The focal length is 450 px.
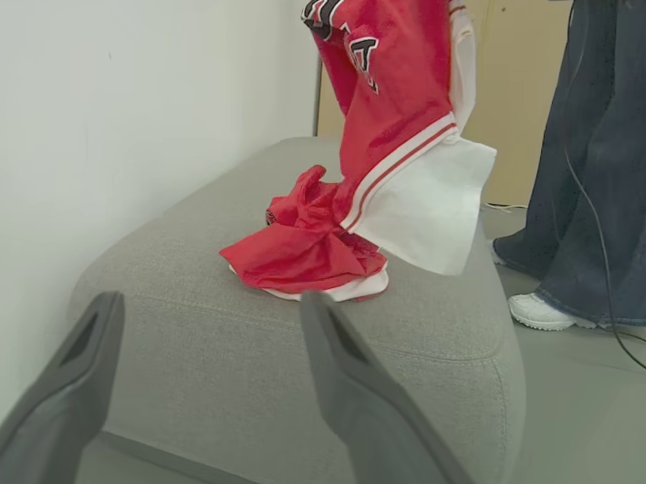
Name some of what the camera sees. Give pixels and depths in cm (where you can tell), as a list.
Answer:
- hanging garment [394, 63]
- crumpled garment [309, 249]: 47.0 cm

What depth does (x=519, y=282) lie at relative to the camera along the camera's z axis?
1167 mm

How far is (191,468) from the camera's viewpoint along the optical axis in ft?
1.847

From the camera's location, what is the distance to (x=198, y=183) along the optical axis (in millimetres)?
974

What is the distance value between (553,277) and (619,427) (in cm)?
32.2

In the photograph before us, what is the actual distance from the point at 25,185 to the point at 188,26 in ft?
1.537

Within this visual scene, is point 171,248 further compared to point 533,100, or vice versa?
point 533,100

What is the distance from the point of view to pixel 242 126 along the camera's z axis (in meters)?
1.160

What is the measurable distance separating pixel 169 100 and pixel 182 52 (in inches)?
3.84

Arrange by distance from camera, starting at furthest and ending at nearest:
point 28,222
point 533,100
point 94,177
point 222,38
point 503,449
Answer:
point 533,100 > point 222,38 > point 94,177 > point 28,222 > point 503,449

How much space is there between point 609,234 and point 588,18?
0.410 meters

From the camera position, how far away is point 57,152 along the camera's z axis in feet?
1.797

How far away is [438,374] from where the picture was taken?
44.3cm

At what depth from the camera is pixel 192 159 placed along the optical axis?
3.035 feet

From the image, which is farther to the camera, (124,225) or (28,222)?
(124,225)

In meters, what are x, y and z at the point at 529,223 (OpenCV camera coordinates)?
(0.454, -0.042, 1.115)

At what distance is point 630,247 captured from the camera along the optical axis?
92.7cm

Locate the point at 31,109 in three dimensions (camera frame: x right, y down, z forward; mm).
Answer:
(-365, -170, 491)
